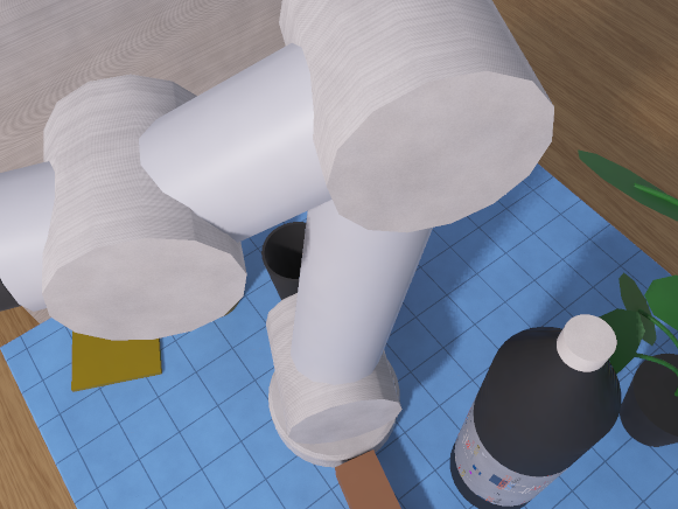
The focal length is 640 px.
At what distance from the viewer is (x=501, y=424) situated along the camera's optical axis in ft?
1.457

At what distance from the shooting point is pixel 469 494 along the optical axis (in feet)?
1.987

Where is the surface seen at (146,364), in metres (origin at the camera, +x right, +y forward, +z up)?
(-0.212, 0.701, -0.121)

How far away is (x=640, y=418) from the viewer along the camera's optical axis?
607 mm

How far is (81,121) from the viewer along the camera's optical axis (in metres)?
0.333

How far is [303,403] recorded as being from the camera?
52.8cm

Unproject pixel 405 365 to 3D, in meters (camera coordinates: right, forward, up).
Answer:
(0.072, 0.700, -0.121)

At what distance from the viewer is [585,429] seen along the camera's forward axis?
16.26 inches

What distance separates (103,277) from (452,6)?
0.201 metres

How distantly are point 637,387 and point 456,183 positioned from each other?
0.415 m

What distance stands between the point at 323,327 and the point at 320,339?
2.0cm

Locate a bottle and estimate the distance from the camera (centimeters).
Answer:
(537, 413), 41.4 centimeters

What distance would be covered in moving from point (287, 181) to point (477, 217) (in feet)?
1.762

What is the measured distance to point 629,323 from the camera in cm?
53.0

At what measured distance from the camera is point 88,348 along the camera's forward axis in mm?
713
